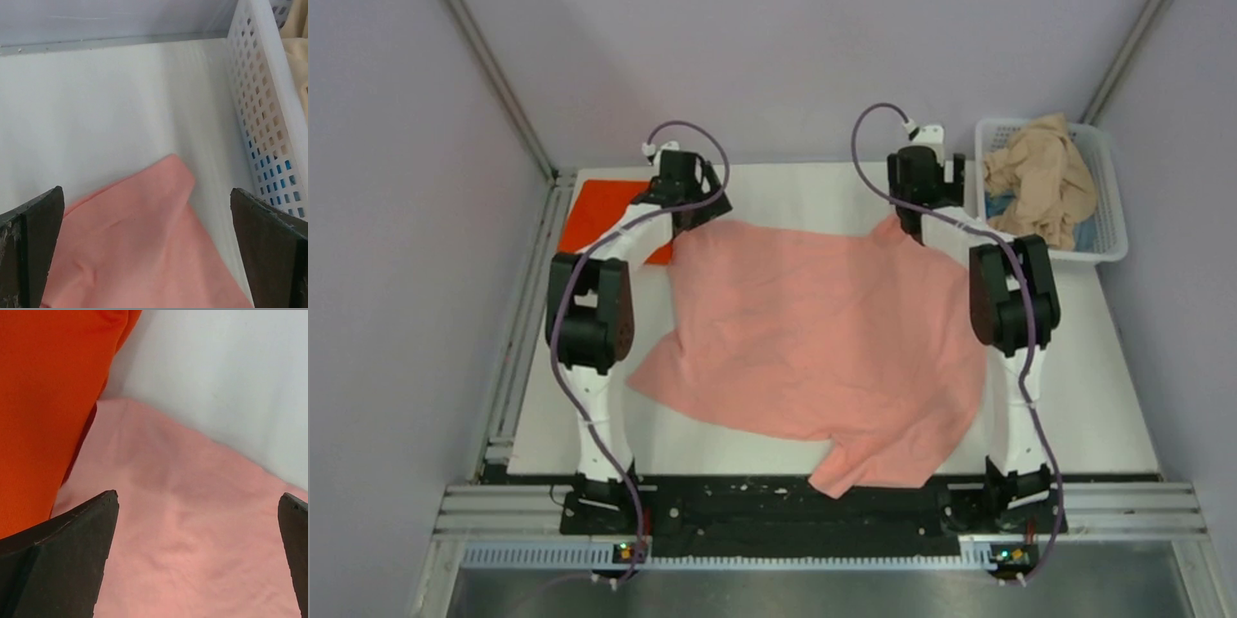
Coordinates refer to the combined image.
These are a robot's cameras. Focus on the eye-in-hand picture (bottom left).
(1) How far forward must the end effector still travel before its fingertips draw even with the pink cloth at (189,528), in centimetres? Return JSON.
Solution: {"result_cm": 2.1}
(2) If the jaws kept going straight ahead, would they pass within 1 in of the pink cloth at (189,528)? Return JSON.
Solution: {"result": false}
